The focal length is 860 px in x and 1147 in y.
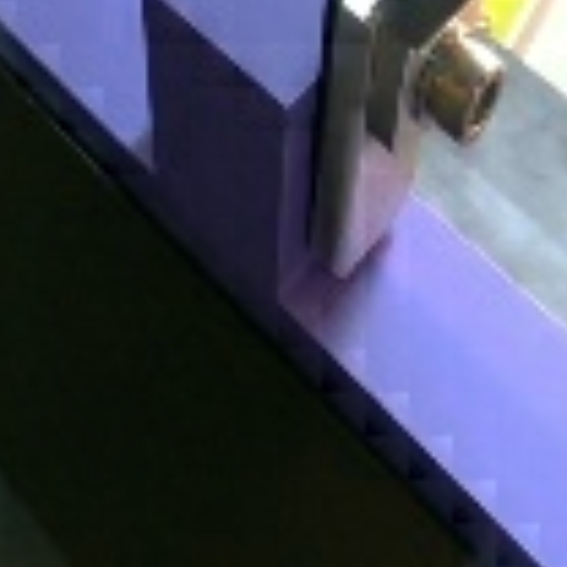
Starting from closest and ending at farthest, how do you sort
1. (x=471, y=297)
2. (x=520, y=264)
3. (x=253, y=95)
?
(x=253, y=95) < (x=471, y=297) < (x=520, y=264)

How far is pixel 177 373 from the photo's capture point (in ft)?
0.493

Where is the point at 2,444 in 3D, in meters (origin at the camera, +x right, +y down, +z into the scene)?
(-0.055, 0.024, 0.163)

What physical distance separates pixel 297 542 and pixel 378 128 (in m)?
0.054

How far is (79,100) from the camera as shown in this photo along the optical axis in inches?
6.50

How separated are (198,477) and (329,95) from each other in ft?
0.188

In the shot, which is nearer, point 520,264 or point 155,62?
point 155,62

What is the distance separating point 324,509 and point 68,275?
0.059m

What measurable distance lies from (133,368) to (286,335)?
2.9 cm

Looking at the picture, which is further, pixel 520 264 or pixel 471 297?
pixel 520 264

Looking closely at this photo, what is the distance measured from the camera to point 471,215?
43.0cm

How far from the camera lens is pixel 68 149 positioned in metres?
0.160

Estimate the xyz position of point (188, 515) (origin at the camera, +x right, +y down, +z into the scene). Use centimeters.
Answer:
(-1.7, 3.0, 14.8)

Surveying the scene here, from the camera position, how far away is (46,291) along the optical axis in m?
0.161

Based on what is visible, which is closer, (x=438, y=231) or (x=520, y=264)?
(x=438, y=231)

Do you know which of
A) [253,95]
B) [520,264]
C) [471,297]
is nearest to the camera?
[253,95]

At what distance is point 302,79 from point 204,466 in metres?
0.055

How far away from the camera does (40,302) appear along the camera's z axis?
0.162 m

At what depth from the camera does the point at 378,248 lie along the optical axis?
0.490 ft

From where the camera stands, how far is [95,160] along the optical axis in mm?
162

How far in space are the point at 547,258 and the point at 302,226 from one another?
311mm

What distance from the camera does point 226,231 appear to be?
0.469 ft

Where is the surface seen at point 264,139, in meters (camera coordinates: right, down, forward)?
(-0.003, -0.016, 0.125)
